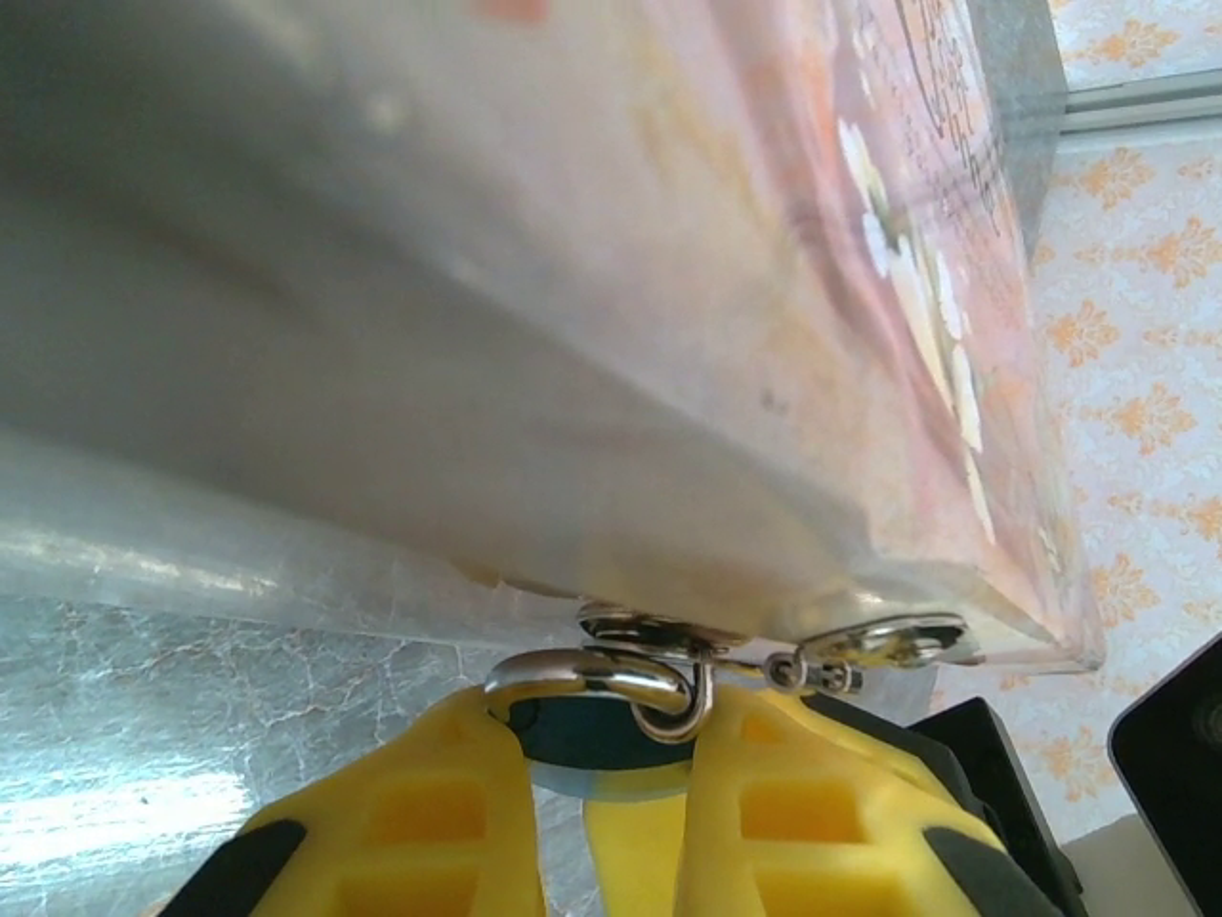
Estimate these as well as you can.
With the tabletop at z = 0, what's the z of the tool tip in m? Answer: roughly 0.100 m
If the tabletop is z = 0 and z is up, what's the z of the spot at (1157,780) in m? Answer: roughly 0.152 m
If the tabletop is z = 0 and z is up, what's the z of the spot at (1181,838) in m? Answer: roughly 0.156 m
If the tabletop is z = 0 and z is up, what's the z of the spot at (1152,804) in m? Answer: roughly 0.152 m
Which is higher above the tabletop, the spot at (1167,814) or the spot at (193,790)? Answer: the spot at (1167,814)
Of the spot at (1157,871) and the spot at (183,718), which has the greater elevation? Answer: the spot at (1157,871)
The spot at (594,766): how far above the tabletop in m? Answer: roughly 0.104 m
